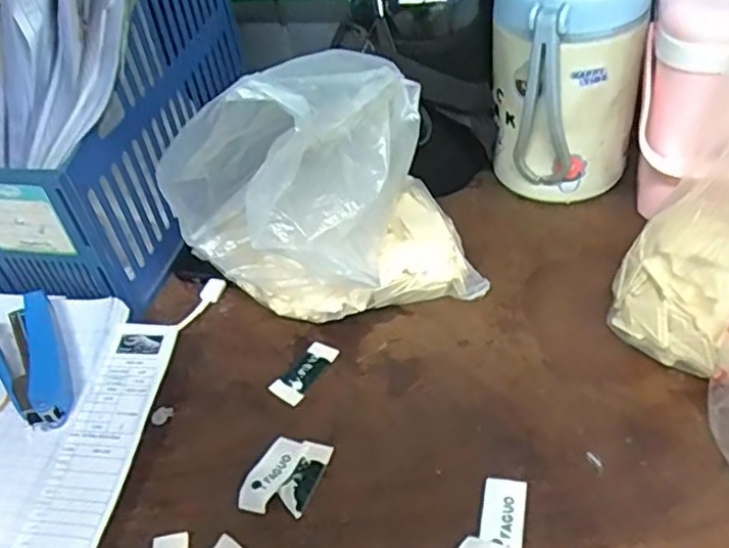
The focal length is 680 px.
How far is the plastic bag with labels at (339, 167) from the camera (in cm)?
37.6
